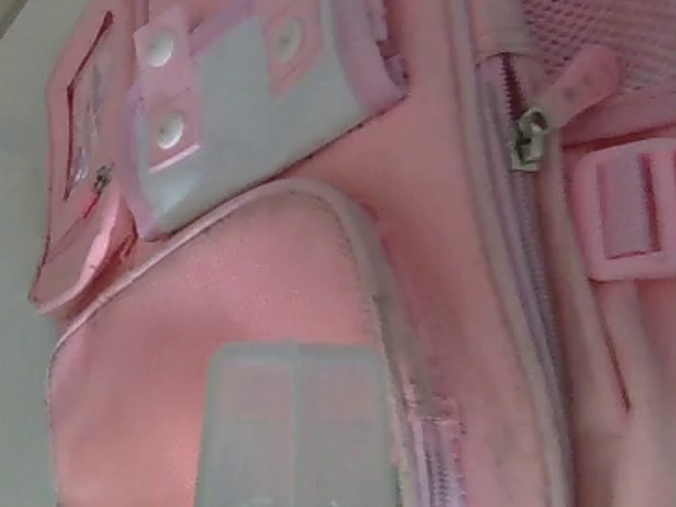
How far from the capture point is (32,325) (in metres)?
0.607

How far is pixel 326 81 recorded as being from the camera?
213mm

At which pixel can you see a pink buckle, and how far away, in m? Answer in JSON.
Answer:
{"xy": [660, 209], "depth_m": 0.179}

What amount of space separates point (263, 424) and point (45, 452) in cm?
57.7

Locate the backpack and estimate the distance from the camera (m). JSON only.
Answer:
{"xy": [246, 304], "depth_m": 0.219}

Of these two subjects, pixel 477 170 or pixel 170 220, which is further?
pixel 170 220

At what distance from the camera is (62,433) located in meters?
0.315

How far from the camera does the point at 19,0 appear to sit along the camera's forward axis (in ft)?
2.262

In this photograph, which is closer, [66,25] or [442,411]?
[442,411]

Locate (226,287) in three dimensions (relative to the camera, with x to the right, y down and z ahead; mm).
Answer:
(-35, 11, 228)

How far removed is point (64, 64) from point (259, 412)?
39.7cm

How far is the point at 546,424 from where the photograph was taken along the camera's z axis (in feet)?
0.586

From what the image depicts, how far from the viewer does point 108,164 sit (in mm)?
308

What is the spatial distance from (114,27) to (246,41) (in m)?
0.138

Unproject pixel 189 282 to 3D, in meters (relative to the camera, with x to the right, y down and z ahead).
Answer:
(-0.051, 0.010, 0.245)

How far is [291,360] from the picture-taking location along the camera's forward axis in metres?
0.077

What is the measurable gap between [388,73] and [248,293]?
0.074 m

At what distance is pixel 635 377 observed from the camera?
6.96 inches
